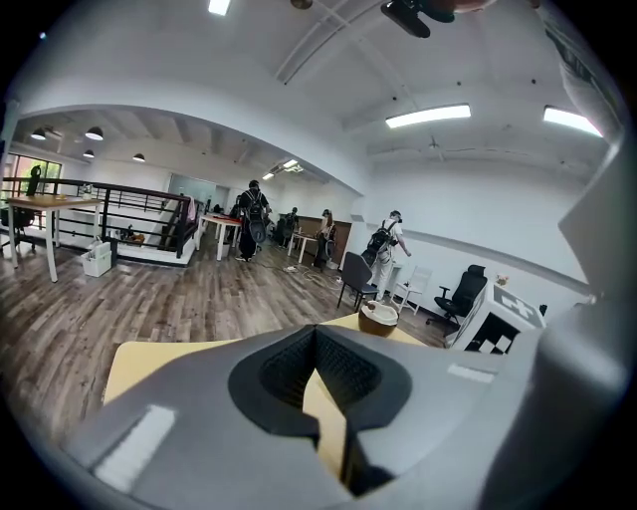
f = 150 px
Operator: How far does the camera sit from pixel (409, 207)?
Robot: 2.94 m.
Operator: How far does the camera sit from pixel (414, 266)?
Robot: 2.91 m.
Operator: How far does the camera sit from pixel (272, 168)?
Robot: 4.66 m.
Operator: How far does the camera sit from pixel (449, 251)?
Robot: 2.39 m.
Operator: How far does the camera sit from pixel (249, 313)?
Robot: 1.37 m.
